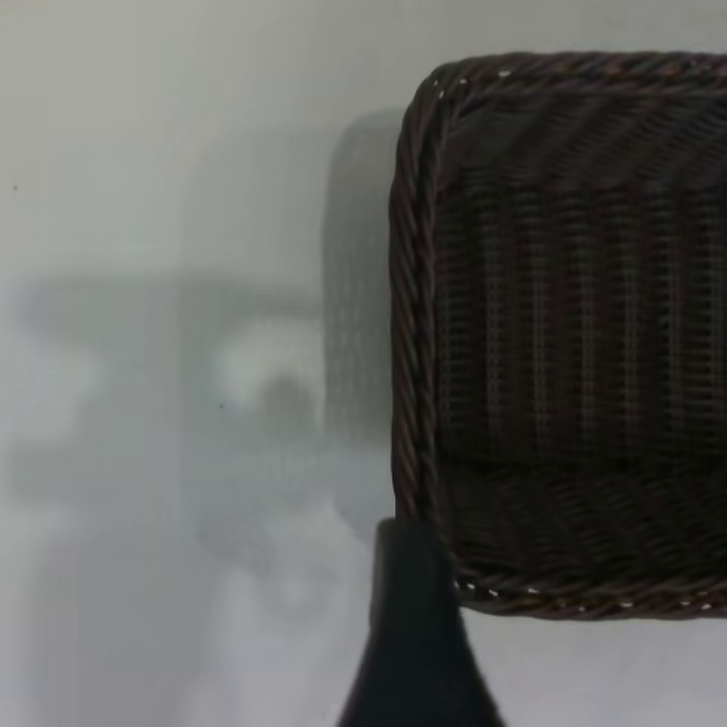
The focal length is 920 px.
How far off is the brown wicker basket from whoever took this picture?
From where the picture was taken, the brown wicker basket is about 16.6 inches away.
